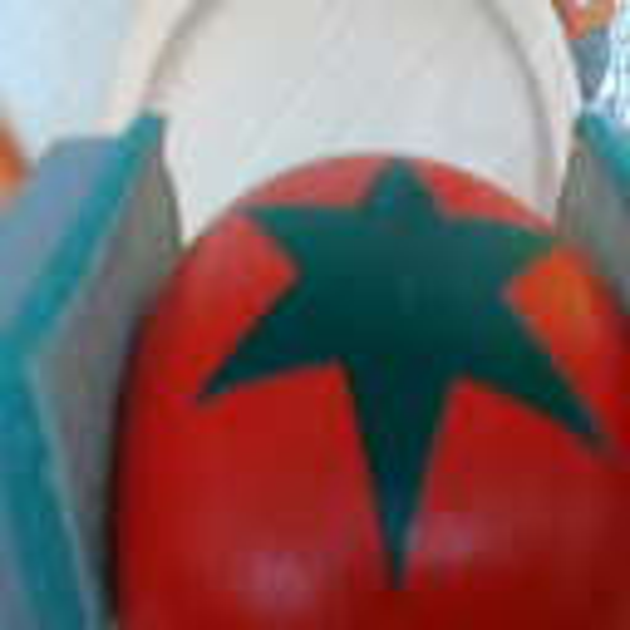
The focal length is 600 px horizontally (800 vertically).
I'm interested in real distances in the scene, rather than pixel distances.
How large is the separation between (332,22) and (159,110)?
0.05 metres

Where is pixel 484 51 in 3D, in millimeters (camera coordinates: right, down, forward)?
(44, -52, 156)

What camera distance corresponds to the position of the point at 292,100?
0.16 metres

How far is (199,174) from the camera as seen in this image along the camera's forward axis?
0.17 m

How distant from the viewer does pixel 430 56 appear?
0.16 m

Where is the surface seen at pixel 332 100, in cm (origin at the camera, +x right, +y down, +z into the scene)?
(0.5, -4.4, 16.2)

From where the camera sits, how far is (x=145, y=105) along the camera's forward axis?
16.1cm

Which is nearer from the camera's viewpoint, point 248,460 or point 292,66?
point 248,460

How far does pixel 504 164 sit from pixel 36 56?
0.13 meters

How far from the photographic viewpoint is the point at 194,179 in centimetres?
17.0

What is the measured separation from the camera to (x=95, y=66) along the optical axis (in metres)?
0.16

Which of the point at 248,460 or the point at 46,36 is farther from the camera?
the point at 46,36

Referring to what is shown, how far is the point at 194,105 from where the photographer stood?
0.533 feet

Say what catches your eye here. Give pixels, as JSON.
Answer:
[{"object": "red tomato", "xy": [371, 420]}]

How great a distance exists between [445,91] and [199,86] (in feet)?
0.21

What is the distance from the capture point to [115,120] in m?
0.16

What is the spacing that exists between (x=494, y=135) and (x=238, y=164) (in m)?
0.07
